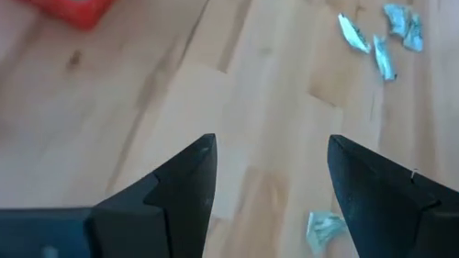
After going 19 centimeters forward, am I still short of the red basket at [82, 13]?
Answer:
no
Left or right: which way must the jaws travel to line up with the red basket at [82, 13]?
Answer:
left
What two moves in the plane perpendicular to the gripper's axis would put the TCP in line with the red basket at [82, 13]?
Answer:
left: 13.7 centimeters / up: 3.7 centimeters
